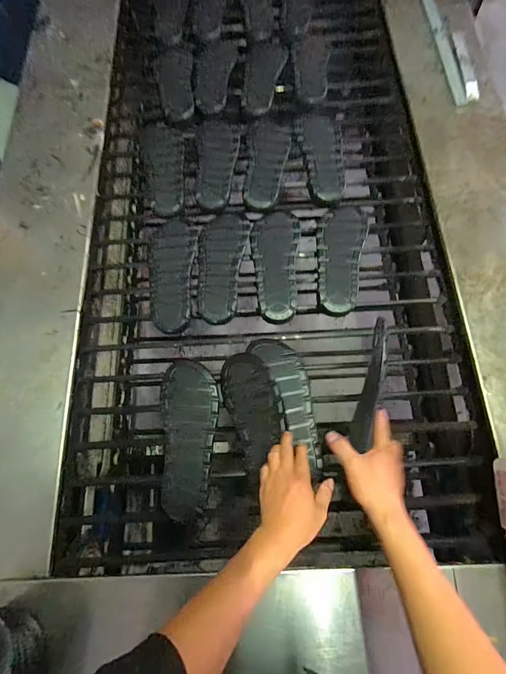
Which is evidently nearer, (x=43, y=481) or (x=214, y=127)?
(x=43, y=481)

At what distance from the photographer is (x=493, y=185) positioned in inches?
28.08

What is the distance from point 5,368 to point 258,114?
83.7 centimetres

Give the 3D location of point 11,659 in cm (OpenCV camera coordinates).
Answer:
(-31.8, 42.5, 42.8)

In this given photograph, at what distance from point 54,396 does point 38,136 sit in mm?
654

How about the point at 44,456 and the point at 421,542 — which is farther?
the point at 44,456

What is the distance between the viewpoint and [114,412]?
2.829 ft

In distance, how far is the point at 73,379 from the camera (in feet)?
2.10

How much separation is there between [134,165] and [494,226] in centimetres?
107.1

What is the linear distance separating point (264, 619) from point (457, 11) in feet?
4.86

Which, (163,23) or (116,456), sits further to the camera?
(163,23)

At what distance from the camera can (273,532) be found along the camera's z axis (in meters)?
0.43

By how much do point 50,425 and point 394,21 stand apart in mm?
1327

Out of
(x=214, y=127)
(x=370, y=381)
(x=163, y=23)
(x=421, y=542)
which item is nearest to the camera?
(x=421, y=542)

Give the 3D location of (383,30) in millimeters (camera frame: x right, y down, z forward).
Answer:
(379, -890, 940)

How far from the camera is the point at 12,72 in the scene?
116.3 centimetres

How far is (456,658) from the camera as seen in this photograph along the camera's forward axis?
1.054 feet

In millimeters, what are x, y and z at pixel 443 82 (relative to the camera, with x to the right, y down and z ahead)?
(485, -650, 829)

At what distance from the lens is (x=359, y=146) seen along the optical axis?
1.12m

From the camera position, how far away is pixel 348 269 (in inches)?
27.27

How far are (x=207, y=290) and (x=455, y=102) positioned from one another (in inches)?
30.73

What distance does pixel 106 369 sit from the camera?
0.87m

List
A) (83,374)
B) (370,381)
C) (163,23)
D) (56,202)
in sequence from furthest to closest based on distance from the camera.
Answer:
(163,23)
(56,202)
(83,374)
(370,381)
